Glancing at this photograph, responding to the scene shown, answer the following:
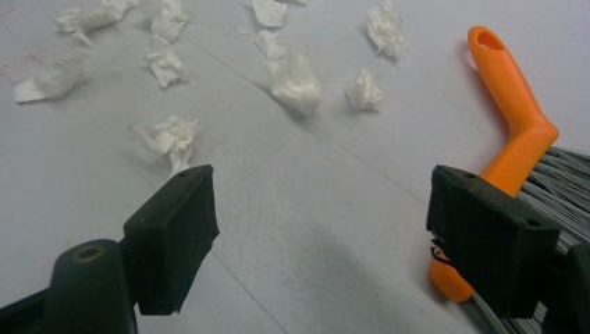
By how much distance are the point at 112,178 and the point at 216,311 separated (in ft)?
0.302

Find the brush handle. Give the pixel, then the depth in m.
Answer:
[519, 125], 0.175 m

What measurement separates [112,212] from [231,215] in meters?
0.060

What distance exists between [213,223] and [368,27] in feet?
0.687

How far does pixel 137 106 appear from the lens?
0.193 m

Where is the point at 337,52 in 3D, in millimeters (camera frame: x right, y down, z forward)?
(33, -87, 229)

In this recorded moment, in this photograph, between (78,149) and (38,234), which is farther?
(78,149)

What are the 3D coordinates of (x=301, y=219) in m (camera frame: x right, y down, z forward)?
(0.003, 0.026, 0.152)

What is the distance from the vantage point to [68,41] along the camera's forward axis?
0.231m

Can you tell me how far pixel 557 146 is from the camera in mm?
182

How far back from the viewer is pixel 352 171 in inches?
6.64

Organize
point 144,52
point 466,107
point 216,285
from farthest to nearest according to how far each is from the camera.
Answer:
1. point 144,52
2. point 466,107
3. point 216,285

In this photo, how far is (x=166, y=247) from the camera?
65 millimetres

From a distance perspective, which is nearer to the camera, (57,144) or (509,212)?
(509,212)

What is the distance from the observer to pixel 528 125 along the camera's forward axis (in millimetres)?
171

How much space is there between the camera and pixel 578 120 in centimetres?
19.5

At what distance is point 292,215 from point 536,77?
0.210 m

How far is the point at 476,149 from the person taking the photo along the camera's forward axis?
0.180m
